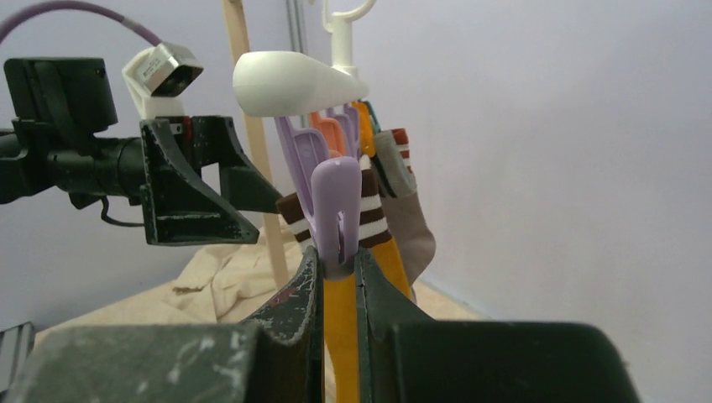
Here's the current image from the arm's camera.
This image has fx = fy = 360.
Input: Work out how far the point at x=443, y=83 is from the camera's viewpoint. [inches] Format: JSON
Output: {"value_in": 25.9}
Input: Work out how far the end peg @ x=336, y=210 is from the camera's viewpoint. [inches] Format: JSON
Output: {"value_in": 4.6}
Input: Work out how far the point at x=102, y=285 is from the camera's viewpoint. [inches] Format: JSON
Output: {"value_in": 32.8}
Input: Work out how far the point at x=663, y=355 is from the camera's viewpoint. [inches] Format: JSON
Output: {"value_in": 19.2}
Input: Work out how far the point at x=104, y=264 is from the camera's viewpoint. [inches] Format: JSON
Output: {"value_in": 32.4}
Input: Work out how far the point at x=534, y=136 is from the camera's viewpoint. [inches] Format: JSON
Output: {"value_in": 21.8}
